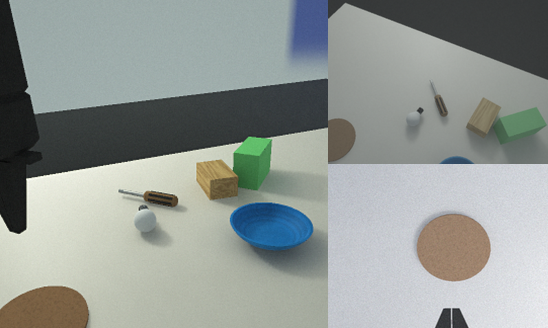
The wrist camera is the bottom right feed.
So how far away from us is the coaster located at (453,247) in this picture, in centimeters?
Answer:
22.7 centimeters
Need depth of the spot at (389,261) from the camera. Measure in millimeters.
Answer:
249 millimeters
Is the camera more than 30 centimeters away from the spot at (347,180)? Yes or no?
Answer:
no
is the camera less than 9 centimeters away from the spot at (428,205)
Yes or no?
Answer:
no
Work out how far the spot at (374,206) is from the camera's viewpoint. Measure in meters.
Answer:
0.219 meters
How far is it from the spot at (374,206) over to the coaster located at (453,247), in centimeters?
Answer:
10.9 centimeters
